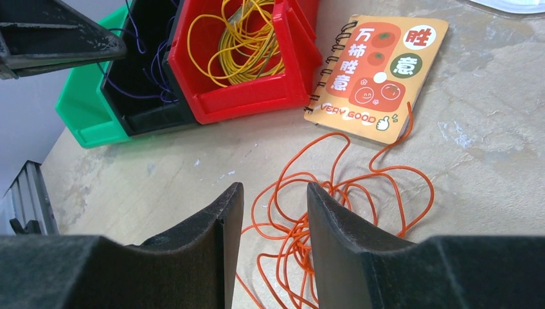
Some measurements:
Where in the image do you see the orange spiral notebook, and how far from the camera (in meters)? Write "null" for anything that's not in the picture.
(380, 71), 0.215 m
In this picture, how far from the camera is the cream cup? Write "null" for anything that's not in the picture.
null
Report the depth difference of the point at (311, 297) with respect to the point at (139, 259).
about 0.152 m
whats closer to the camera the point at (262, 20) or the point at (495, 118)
the point at (495, 118)
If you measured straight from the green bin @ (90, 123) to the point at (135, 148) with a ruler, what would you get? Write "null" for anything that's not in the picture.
about 0.087 m
